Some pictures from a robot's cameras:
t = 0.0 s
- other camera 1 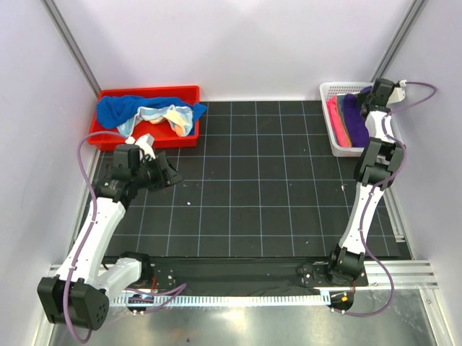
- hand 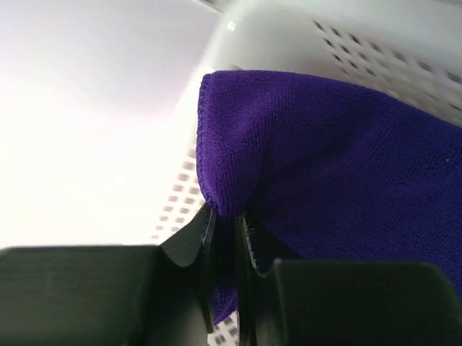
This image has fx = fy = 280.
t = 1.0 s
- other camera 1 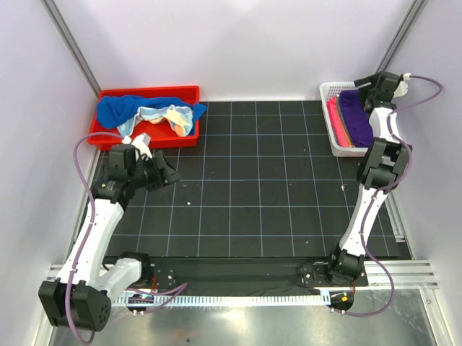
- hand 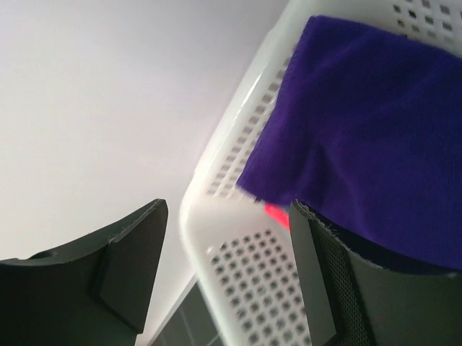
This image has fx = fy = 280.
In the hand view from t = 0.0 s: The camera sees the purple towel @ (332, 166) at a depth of 14.5 cm.
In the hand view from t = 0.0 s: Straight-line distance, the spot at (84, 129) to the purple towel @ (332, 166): 15.6 cm.
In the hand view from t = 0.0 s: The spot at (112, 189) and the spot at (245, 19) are 16.1 cm apart.
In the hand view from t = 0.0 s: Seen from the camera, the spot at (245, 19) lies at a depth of 15.2 cm.
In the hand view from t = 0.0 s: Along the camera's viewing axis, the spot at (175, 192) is 21.5 cm out.
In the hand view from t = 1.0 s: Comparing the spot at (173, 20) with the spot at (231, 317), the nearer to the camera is the spot at (173, 20).
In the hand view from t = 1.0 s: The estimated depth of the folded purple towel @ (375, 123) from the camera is 19.0 cm.
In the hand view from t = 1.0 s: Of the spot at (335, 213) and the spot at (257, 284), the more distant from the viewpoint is the spot at (257, 284).
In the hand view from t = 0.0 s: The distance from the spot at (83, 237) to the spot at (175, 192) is 10.3 cm.
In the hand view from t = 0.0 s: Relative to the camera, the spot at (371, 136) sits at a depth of 14.1 cm.
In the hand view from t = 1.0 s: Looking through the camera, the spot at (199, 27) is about 19.5 cm away.
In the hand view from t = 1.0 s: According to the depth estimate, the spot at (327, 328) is 9.1 cm from the camera.
